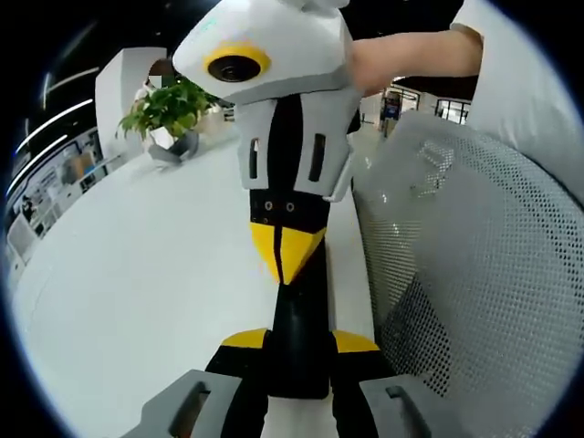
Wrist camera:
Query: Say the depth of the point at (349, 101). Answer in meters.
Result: Roughly 0.078 m
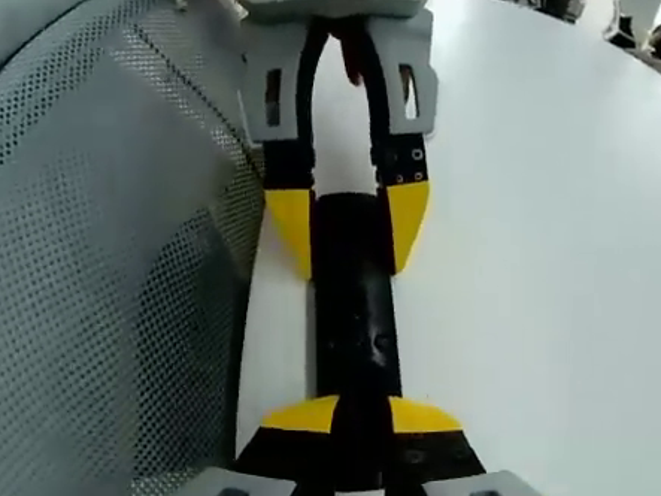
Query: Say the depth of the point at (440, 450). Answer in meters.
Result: Roughly 0.067 m
